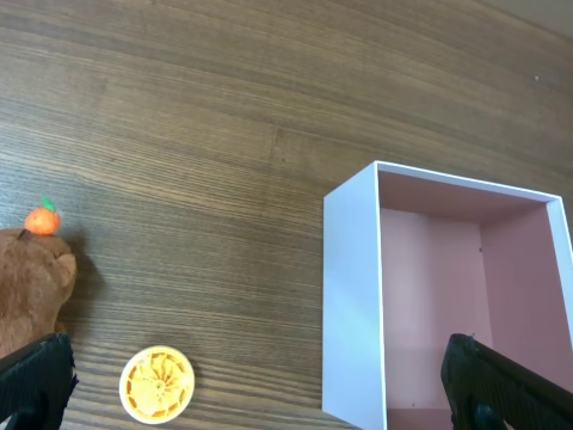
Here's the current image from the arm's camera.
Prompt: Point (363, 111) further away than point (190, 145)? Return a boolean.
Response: true

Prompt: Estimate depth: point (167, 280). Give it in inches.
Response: 12.2 in

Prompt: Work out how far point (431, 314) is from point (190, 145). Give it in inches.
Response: 11.1 in

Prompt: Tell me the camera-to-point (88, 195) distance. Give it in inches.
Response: 12.1 in

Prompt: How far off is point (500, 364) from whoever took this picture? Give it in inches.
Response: 3.1 in

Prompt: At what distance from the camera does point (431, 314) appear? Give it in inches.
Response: 15.2 in

